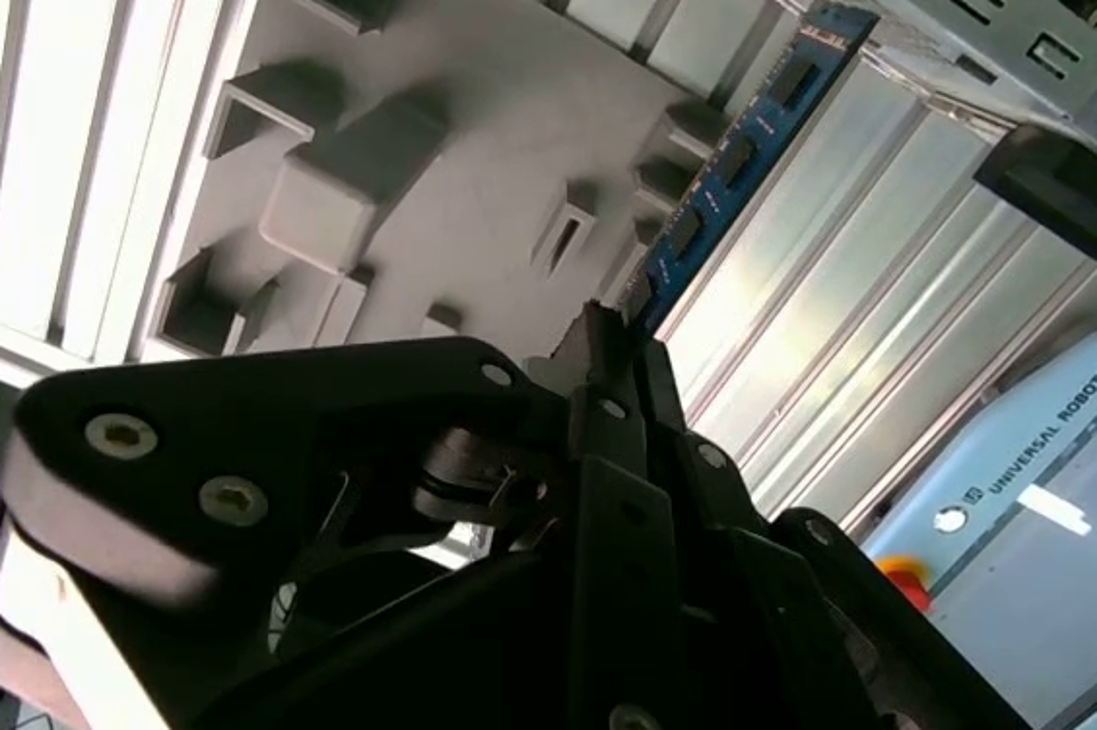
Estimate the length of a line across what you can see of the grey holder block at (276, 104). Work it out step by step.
Physical size ≈ 5.6 cm
Opposite edges: (213, 117), (343, 92)
Size in pixels = √((343 - 213)² + (117 - 92)²) = 132 px
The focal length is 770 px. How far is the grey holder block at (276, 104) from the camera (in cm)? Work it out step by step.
Depth = focal length × physical size / size in pixels = 770 × 5.6 / 132 = 32.7 cm
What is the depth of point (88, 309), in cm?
39.3
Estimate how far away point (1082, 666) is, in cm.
47.9
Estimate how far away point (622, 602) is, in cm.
8.2
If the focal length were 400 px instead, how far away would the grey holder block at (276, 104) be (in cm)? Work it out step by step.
Depth = focal length × physical size / size in pixels = 400 × 5.6 / 132 = 17.0 cm
